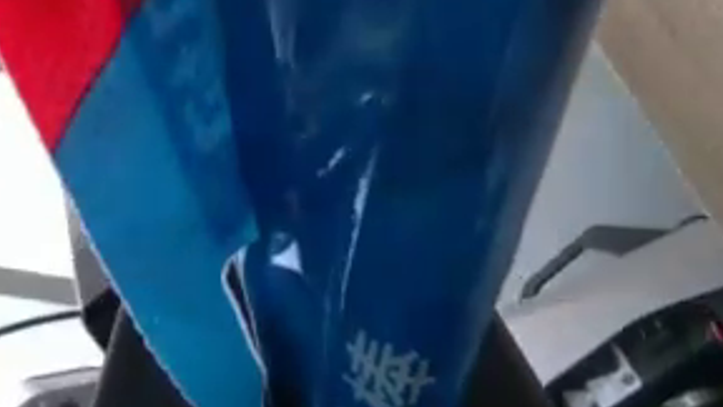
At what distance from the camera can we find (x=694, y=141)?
443 millimetres

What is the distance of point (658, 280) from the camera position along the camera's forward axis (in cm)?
108.9

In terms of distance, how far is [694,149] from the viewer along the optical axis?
442mm

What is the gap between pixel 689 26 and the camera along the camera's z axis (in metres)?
0.458

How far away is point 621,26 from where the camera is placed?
484 mm

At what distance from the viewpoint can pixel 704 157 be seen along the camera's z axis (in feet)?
1.439

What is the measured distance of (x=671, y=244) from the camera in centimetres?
108.1

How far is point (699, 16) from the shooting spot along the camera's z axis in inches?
17.89
